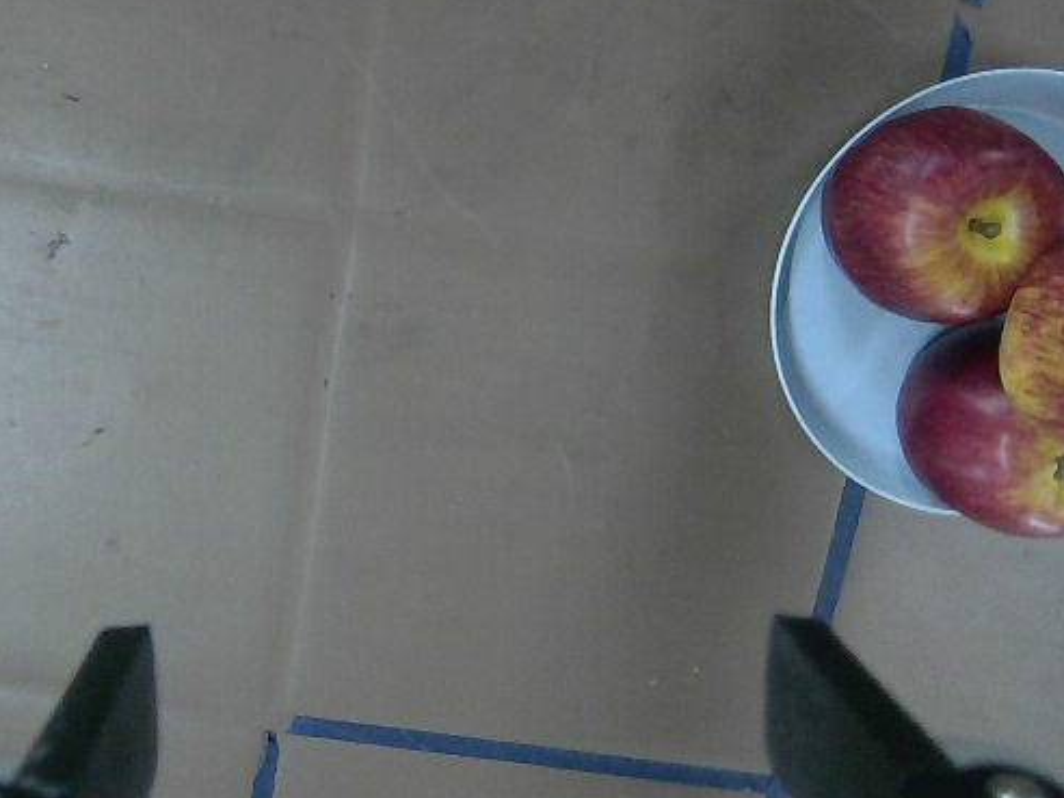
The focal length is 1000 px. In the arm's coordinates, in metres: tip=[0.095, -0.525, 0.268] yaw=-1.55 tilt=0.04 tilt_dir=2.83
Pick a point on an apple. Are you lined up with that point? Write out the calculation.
Apple: pixel (946, 197)
Going straight down, the gripper lands at: (419, 339)
Error right in the picture ≈ 0.177 m
Error up in the picture ≈ 0.060 m
Picture right, in the arm's axes = (cos(yaw), sin(yaw)) = (cos(-1.55), sin(-1.55)) = (0.021, -1.000)
Picture up, in the arm's axes = (-sin(yaw), cos(yaw)) = (1.000, 0.021)
Move = error right × picture right + error up × picture up = 0.177 × (0.021, -1.000) + 0.060 × (1.000, 0.021) = (0.064, -0.176) m
Target = tip + move = (0.095, -0.525) + (0.064, -0.176) = (0.159, -0.701) m
Length of the move = √(0.064² + (-0.176)²) = 0.187 m
Lined up (within 0.02 m)? 0.187 ≥ 0.02, so no
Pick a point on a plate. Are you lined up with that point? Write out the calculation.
Plate: pixel (844, 349)
Going straight down, the gripper lands at: (419, 339)
Error right in the picture ≈ 0.178 m
Error up in the picture ≈ -0.006 m
Picture right, in the arm's axes = (cos(yaw), sin(yaw)) = (cos(-1.55), sin(-1.55)) = (0.021, -1.000)
Picture up, in the arm's axes = (-sin(yaw), cos(yaw)) = (1.000, 0.021)
Move = error right × picture right + error up × picture up = 0.178 × (0.021, -1.000) + (-0.006) × (1.000, 0.021) = (-0.002, -0.178) m
Target = tip + move = (0.095, -0.525) + (-0.002, -0.178) = (0.093, -0.703) m
Length of the move = √((-0.002)² + (-0.178)²) = 0.178 m
Lined up (within 0.02 m)? 0.178 ≥ 0.02, so no
